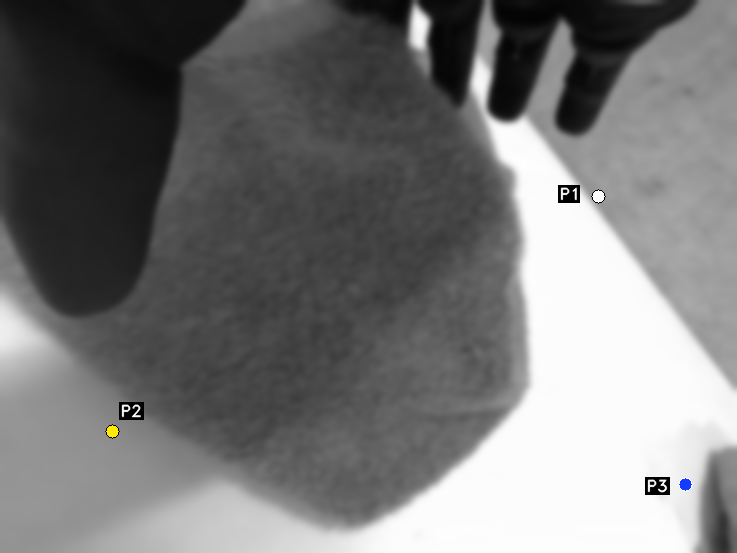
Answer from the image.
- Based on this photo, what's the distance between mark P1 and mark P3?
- around 42.6 centimeters
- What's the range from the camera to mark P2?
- around 13.7 centimeters
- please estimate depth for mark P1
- around 65.2 centimeters
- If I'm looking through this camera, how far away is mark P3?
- around 33.7 centimeters
